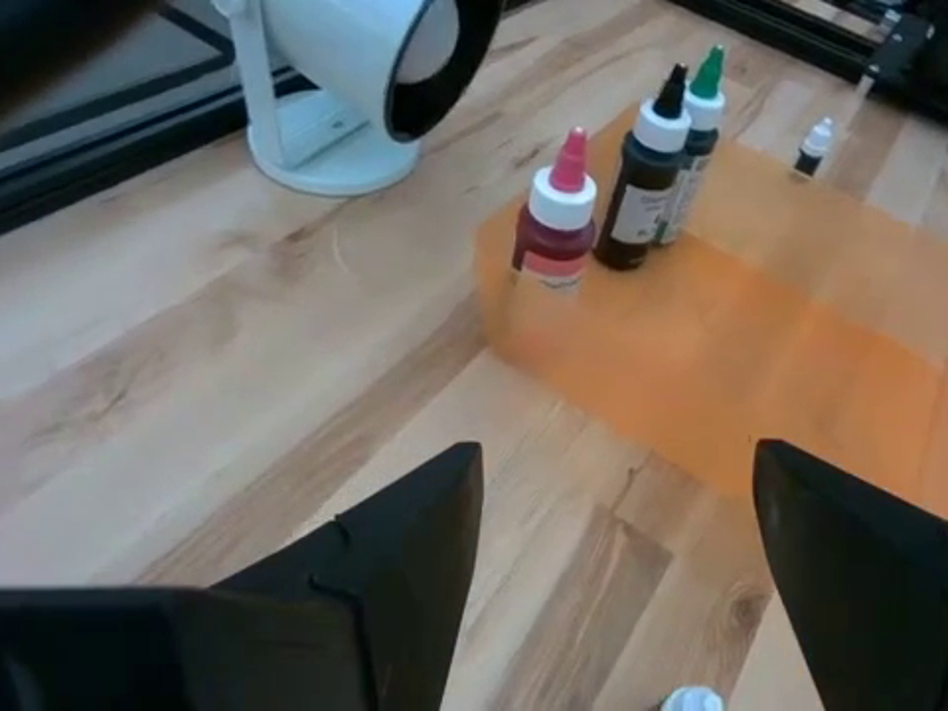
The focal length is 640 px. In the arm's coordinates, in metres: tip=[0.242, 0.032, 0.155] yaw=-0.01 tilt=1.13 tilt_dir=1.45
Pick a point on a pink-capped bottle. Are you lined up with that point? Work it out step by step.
Pink-capped bottle: at (553, 218)
Going straight down, the gripper lands: below the picture
Offset right in the picture ≈ -0.002 m
Offset up in the picture ≈ 0.163 m
Picture right, in the arm's axes = (cos(yaw), sin(yaw)) = (cos(-0.01), sin(-0.01)) = (1.000, -0.010)
Picture up, in the arm's axes = (-sin(yaw), cos(yaw)) = (0.010, 1.000)
Move = offset right · picture right + offset up · picture up = -0.002 · (1.000, -0.010) + 0.163 · (0.010, 1.000) = (0.000, 0.163) m
New position = tip + move = (0.242, 0.032) + (0.000, 0.163) = (0.242, 0.195) m
Length of the move = √(0.000² + 0.163²) = 0.163 m
Lined up (within 0.02 m)? 0.163 ≥ 0.02, so no
